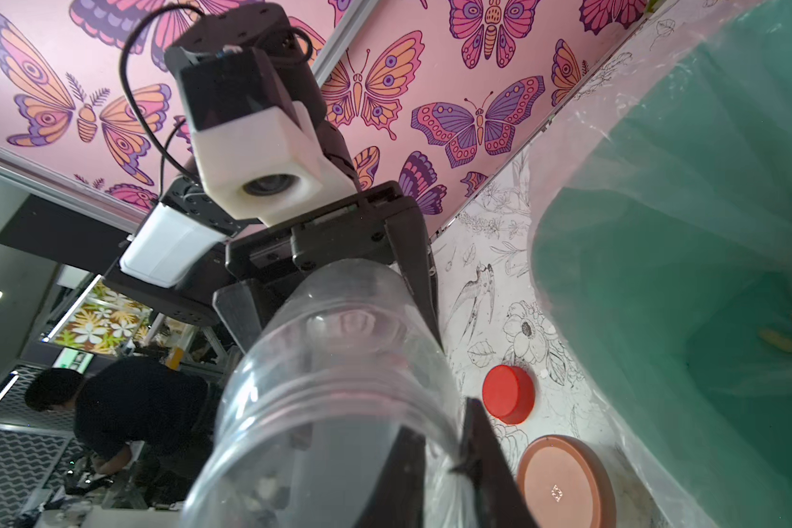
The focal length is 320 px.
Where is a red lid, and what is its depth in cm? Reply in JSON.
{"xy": [507, 382], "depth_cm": 44.5}
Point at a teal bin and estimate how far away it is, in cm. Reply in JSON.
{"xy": [713, 206], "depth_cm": 21.5}
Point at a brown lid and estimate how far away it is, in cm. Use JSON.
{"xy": [564, 481], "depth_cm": 27.1}
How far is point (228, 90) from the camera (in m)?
0.106
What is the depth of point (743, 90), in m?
0.192
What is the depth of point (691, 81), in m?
0.191
